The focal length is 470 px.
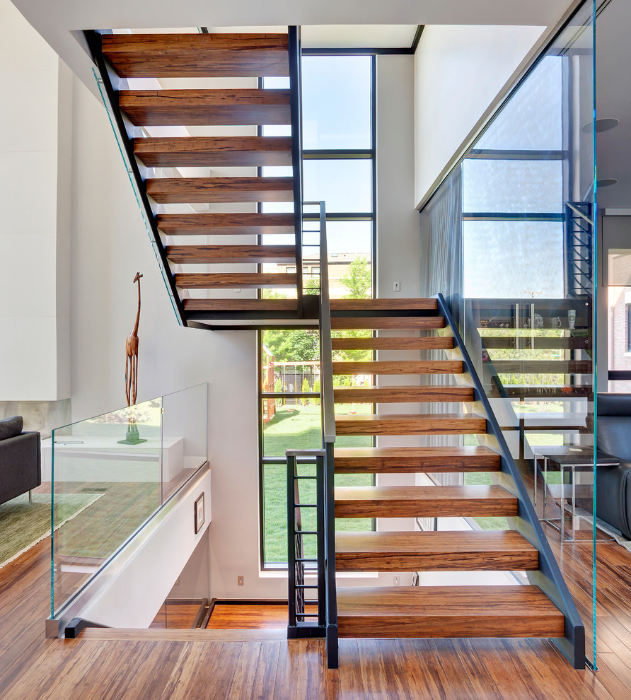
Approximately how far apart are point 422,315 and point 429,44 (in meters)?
2.72

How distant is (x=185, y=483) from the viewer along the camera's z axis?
4.59m

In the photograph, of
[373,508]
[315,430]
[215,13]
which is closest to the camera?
[215,13]

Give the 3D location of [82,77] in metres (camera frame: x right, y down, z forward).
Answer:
(-1.29, -1.51, 2.61)

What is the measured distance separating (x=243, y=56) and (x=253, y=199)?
894 mm

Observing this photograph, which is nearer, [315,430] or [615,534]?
[615,534]

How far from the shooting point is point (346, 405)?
5.80 metres

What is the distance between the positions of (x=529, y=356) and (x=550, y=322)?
26 cm

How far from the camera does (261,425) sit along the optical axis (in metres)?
5.43

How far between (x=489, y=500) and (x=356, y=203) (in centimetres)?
389

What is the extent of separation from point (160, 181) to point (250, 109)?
2.59 ft

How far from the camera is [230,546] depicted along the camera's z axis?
17.5 feet

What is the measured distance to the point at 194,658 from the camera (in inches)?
81.5

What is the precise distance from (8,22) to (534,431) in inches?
247

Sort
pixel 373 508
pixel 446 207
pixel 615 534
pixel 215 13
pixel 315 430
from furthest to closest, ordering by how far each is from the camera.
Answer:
pixel 315 430 > pixel 446 207 > pixel 615 534 > pixel 373 508 > pixel 215 13

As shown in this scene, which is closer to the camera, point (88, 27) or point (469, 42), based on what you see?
point (88, 27)

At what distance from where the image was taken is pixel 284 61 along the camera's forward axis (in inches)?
100

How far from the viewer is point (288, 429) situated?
215 inches

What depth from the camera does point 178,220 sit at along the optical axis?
331 cm

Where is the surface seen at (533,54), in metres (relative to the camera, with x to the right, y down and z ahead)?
(1.10, -1.50, 2.40)

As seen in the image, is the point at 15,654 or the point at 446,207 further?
the point at 446,207

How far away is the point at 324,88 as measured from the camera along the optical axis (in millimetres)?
5449

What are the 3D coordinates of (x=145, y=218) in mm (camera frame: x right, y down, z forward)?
(-1162, -901, 3227)
